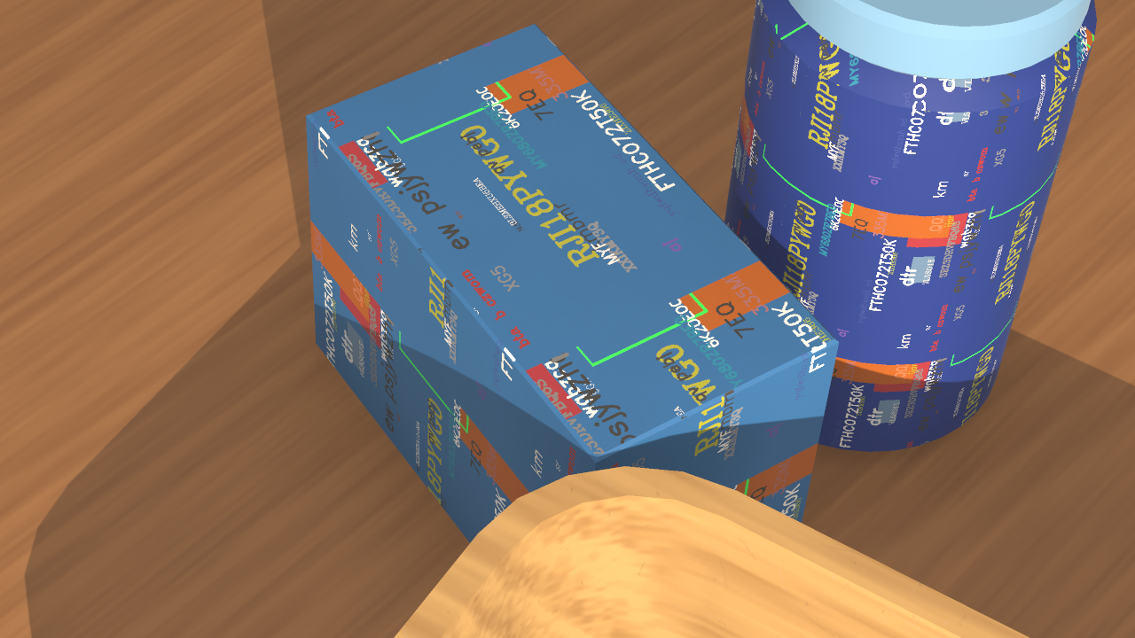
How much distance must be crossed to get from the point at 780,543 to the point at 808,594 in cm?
1.3

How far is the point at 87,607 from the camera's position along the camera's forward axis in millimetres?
557

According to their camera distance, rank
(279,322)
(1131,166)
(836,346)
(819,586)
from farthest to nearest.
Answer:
(1131,166) > (279,322) > (836,346) > (819,586)

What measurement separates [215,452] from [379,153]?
9.5 cm

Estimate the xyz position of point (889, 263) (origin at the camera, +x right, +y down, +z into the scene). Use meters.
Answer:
(0.074, -0.013, 0.542)

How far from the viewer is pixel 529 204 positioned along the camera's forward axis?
537 millimetres

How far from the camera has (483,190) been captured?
539 millimetres

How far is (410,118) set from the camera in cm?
55.4

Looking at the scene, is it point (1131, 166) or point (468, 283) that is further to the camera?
point (1131, 166)

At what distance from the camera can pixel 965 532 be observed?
1.919 ft

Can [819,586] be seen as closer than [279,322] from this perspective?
Yes

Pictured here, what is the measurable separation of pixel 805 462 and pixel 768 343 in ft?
0.142

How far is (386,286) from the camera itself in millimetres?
553

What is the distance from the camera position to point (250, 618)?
557mm

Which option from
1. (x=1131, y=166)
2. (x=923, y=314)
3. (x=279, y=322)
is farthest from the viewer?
(x=1131, y=166)

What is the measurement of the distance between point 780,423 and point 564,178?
0.249ft

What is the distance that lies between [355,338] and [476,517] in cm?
5.8

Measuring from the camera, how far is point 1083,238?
65.5 cm

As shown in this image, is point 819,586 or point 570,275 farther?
point 570,275

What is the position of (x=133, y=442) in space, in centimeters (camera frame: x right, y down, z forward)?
(-10.9, 3.1, 59.1)

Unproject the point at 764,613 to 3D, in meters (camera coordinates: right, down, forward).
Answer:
(0.041, 0.061, 0.491)

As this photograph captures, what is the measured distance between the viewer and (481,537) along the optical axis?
47.1 centimetres

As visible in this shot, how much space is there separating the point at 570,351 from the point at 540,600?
0.177ft
